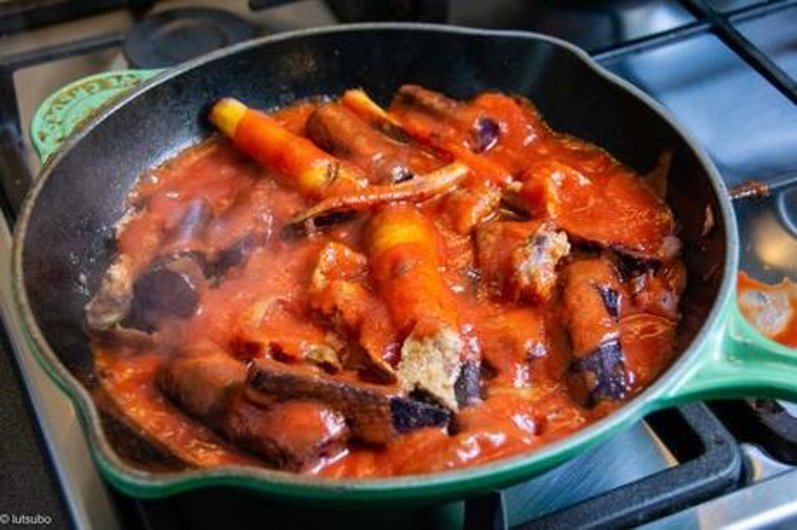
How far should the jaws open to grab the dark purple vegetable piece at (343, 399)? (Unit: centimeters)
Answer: 2.2 cm.
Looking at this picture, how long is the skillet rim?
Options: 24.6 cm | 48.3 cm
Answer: 24.6 cm
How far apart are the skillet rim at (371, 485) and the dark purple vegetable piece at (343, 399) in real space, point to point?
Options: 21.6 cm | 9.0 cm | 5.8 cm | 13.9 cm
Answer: 5.8 cm
